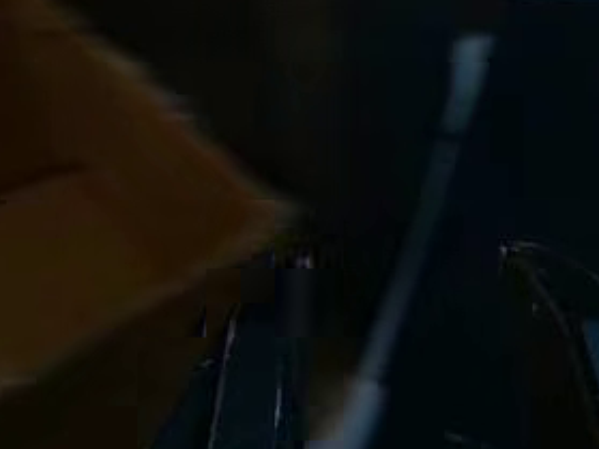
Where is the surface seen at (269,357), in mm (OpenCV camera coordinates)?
(-3, 13, 86)

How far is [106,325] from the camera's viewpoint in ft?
1.128

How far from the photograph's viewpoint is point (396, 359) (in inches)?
37.82

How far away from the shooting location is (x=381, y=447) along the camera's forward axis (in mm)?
895

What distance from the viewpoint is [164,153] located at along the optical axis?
0.471 metres

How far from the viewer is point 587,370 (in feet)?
0.259

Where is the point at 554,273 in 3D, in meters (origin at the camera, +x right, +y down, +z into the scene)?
(0.026, 0.005, 0.088)

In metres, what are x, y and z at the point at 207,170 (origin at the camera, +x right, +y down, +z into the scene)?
(-0.046, -0.027, 0.437)

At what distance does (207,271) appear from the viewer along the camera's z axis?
0.366 metres

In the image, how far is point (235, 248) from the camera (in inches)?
14.89

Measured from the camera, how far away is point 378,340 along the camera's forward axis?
979mm

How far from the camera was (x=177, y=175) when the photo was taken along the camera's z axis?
18.56 inches
